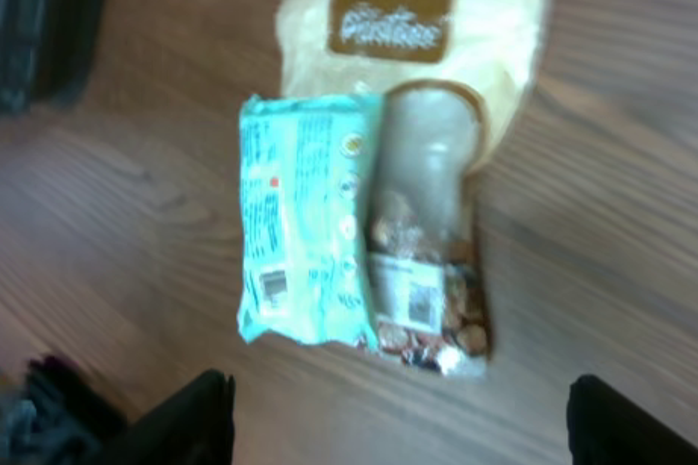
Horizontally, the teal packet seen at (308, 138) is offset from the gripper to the left.
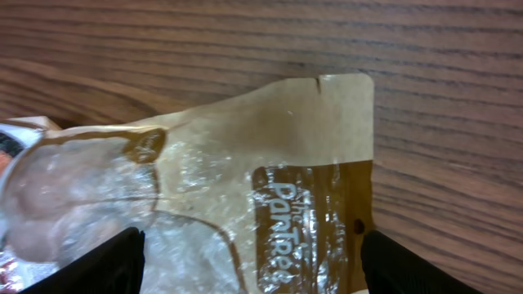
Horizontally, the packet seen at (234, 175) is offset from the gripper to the left.
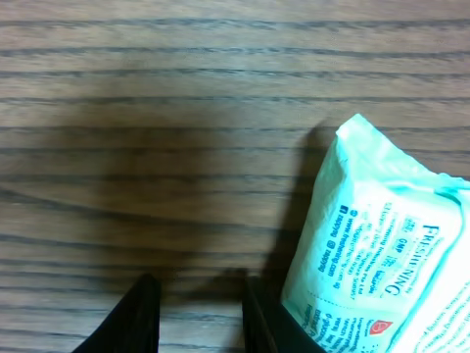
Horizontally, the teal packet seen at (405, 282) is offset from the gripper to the right.
